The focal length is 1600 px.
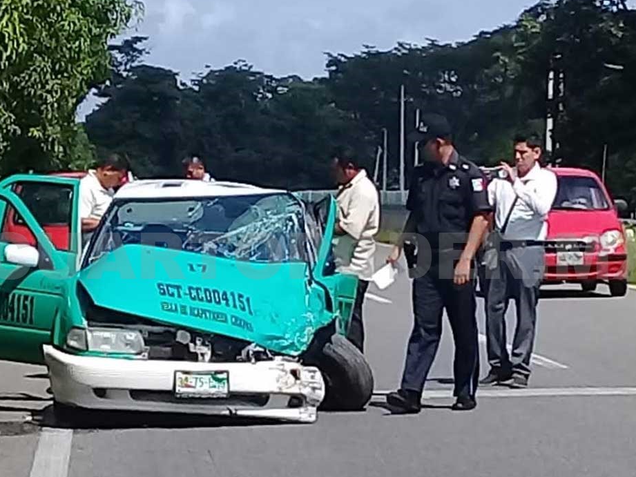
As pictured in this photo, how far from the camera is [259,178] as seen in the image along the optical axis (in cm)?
7951

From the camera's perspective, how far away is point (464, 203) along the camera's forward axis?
11139 mm

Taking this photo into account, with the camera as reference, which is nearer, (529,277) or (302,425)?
(302,425)

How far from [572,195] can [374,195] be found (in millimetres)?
10815

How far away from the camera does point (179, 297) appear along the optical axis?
1021 cm

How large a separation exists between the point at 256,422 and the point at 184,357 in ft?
2.42

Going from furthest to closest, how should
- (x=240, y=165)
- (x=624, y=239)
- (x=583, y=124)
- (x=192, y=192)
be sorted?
1. (x=240, y=165)
2. (x=583, y=124)
3. (x=624, y=239)
4. (x=192, y=192)

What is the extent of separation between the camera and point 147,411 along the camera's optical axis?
10.4 meters

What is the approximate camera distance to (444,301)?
438 inches

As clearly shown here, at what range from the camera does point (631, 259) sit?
26731 mm

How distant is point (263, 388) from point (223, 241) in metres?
1.64

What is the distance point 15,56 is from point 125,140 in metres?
57.5

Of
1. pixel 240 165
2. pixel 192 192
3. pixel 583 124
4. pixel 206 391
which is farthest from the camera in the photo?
pixel 240 165

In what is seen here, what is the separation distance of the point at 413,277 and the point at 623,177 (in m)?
50.3

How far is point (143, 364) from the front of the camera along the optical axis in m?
10.0

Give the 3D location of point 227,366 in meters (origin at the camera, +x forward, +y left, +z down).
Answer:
(10.00, 0.57, 0.80)

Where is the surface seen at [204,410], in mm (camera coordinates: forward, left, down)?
(10163, 720, 1094)

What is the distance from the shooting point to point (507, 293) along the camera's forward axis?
1290 cm

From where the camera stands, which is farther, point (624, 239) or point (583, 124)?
point (583, 124)

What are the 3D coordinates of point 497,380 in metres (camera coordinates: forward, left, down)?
(12.75, -1.43, 1.13)

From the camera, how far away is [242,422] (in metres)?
10.5

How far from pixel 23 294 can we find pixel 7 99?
24.4 ft

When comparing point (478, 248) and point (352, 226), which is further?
point (352, 226)
